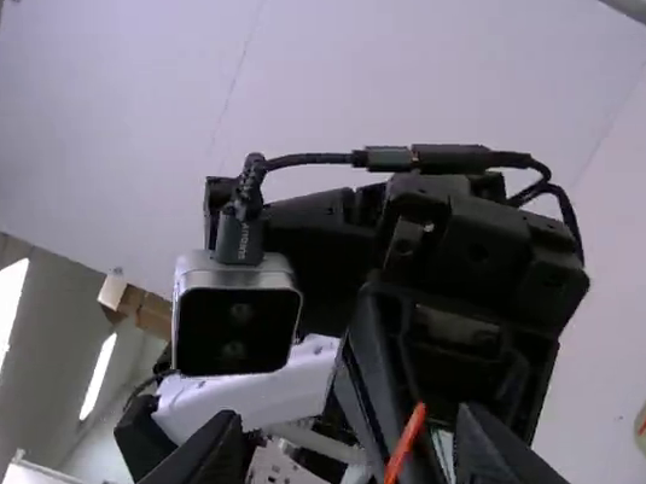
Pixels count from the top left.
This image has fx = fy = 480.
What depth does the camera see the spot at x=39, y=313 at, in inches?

129.1 inches

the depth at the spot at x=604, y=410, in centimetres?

53.1 centimetres

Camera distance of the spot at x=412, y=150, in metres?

0.206 metres

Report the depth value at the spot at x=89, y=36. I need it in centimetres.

78.2 centimetres

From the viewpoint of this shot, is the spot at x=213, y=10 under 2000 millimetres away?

Yes

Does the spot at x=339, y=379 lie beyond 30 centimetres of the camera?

No

